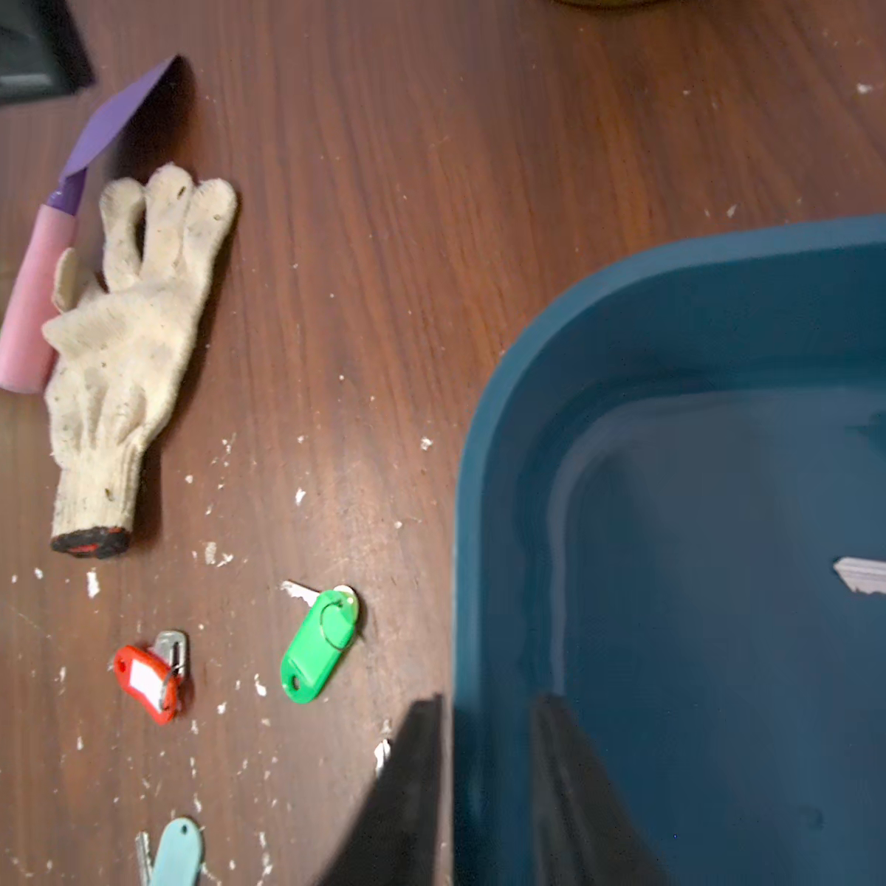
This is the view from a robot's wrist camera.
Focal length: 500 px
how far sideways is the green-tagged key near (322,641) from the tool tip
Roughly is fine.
2 inches to the left, more or less.

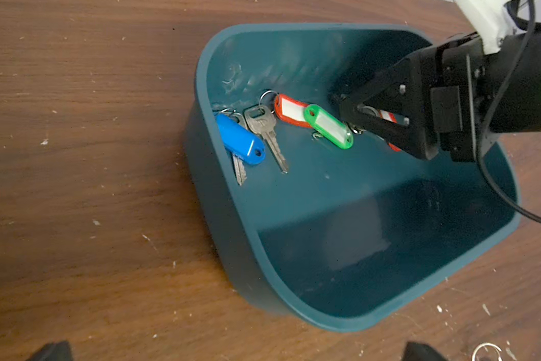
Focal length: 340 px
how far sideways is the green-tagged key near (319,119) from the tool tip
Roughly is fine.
3 inches to the right, more or less.

